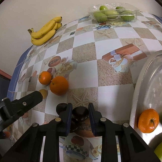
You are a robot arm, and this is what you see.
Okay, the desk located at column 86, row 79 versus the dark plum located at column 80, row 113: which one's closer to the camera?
The dark plum, I think.
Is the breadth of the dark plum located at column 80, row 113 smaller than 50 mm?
yes
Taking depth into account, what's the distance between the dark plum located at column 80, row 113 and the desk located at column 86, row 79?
That's roughly 6.9 cm.
